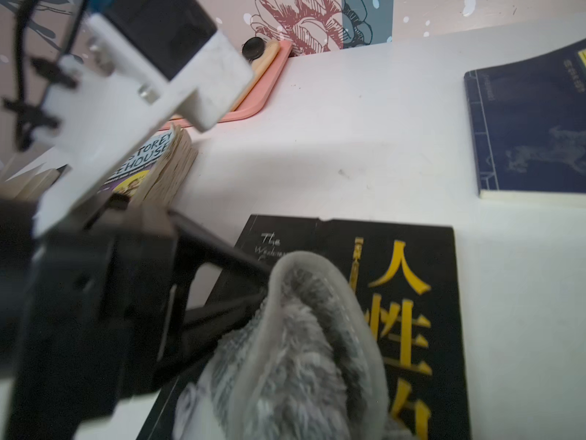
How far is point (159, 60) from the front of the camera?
0.081m

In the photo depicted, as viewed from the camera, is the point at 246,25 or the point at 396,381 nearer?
the point at 396,381

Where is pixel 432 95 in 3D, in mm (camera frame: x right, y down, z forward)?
(146, -122, 260)

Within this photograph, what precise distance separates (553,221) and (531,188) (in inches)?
0.83

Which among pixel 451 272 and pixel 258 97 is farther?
pixel 258 97

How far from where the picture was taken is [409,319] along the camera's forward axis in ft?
0.425

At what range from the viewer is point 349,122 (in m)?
0.269

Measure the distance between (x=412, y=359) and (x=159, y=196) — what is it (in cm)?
24.6

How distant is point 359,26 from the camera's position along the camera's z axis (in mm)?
411

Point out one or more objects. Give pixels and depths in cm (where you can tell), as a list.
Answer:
- black book (439, 274): 13.9 cm
- grey cloth (295, 343)

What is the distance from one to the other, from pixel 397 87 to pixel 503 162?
0.163 m

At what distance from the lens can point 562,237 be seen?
0.450 feet

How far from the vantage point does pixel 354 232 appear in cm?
17.5

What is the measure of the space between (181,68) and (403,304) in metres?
0.144

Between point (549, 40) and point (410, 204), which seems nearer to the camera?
point (410, 204)

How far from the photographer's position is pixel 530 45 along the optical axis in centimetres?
26.5

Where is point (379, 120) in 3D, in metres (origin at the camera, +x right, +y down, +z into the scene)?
(0.089, -0.096, 0.257)

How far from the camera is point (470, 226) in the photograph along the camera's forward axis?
0.157 meters
